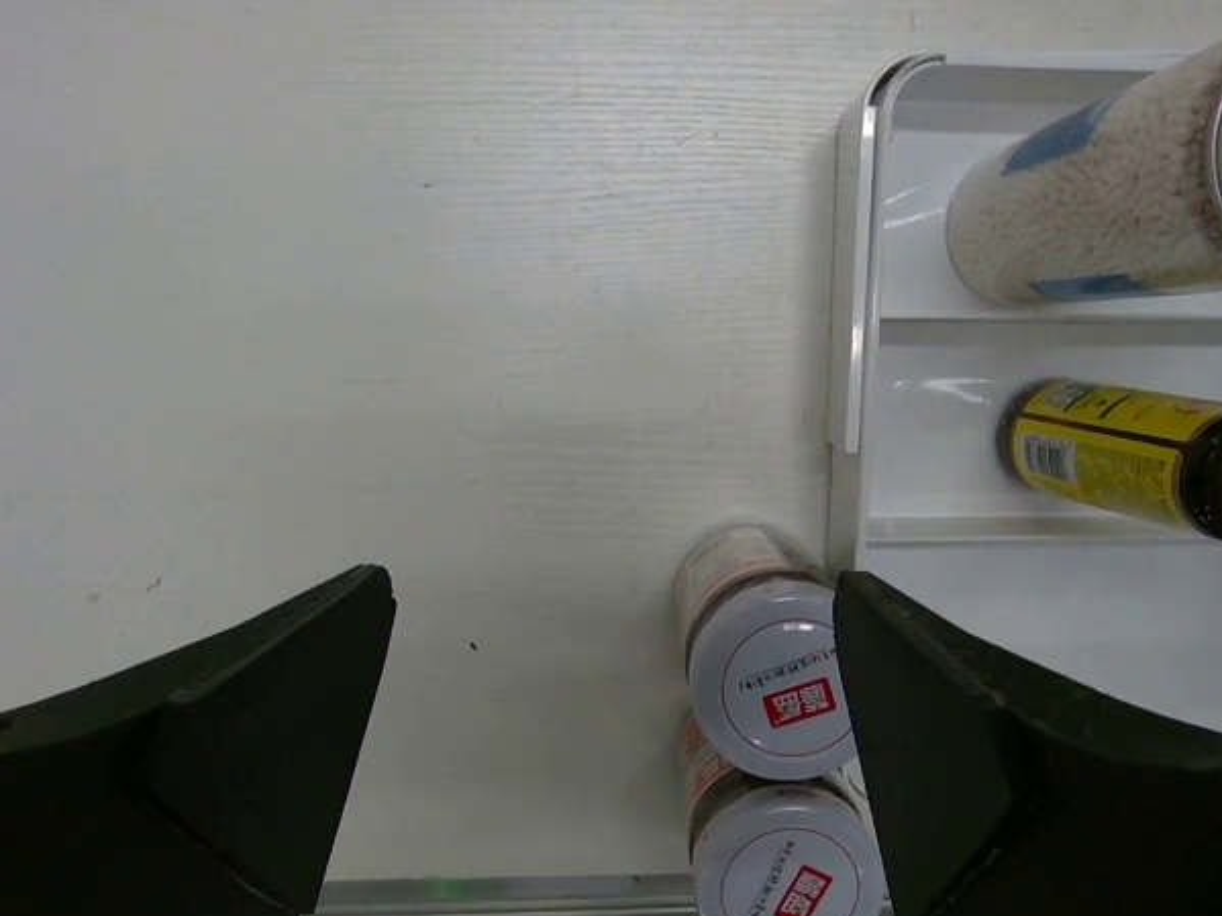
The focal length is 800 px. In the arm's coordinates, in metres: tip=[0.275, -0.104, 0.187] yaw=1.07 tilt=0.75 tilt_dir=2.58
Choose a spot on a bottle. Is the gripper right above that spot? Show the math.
Bottle: at (1212, 468)
Going straight down, the gripper lands at: (604, 480)
Offset right in the image ≈ 0.160 m
Offset up in the image ≈ 0.017 m
Image right, in the arm's axes = (cos(yaw), sin(yaw)) = (cos(1.07), sin(1.07)) = (0.480, 0.877)
Image up, in the arm's axes = (-sin(yaw), cos(yaw)) = (-0.877, 0.480)
Move = offset right · image right + offset up · image up = 0.160 · (0.480, 0.877) + 0.017 · (-0.877, 0.480) = (0.062, 0.148) m
Goal = tip + move = (0.275, -0.104) + (0.062, 0.148) = (0.337, 0.044) m
Distance to move = √(0.062² + 0.148²) = 0.160 m
Lined up (within 0.02 m)? 0.160 ≥ 0.02, so no
